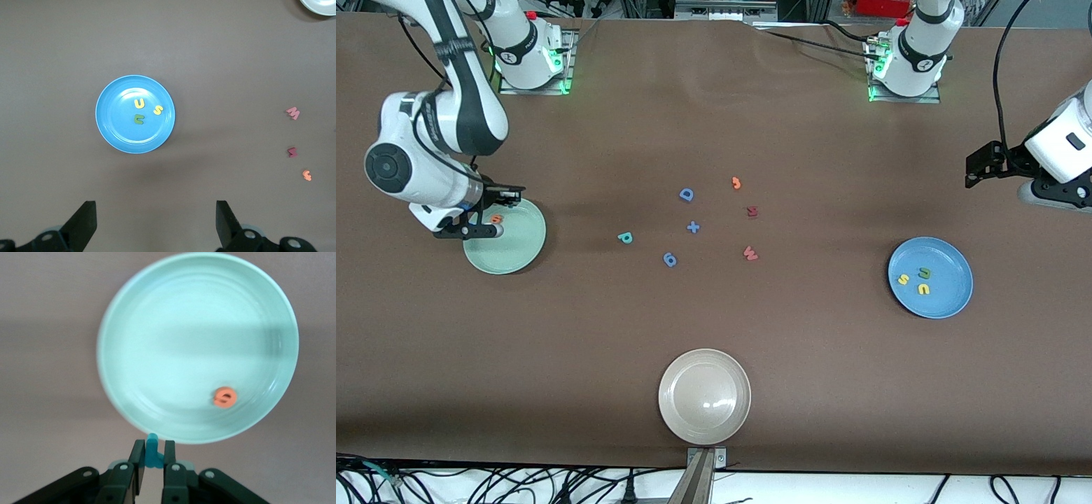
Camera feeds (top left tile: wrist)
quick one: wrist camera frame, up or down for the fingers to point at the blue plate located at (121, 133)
up
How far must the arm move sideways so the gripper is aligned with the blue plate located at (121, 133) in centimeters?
left: 11.5cm
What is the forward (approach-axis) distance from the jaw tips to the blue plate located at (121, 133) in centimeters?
36.7cm
